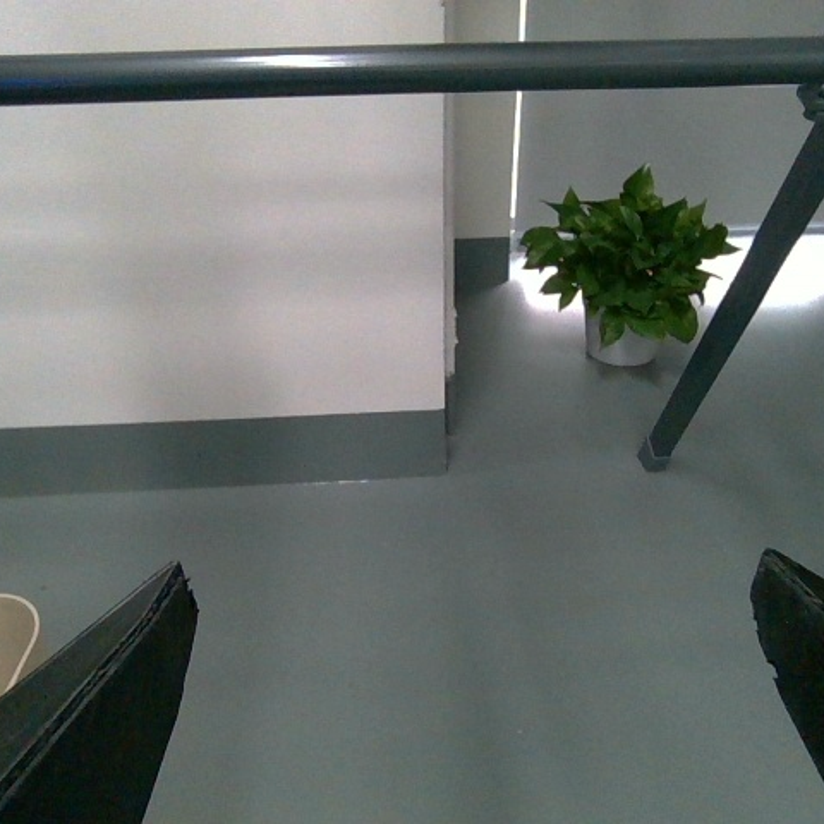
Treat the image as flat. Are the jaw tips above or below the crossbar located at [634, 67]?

below

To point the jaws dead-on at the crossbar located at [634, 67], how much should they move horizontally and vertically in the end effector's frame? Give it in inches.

4.8 in to the right and 2.0 in up

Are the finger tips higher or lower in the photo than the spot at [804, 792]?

higher

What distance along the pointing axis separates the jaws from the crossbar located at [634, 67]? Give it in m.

0.357 m

